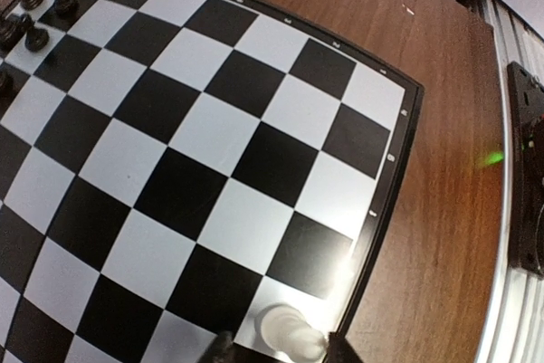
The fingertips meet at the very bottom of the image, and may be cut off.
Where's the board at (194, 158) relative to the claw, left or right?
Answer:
Left.
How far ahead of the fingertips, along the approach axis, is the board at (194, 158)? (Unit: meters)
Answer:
0.060 m.
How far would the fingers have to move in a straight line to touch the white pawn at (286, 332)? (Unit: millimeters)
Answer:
10 mm.
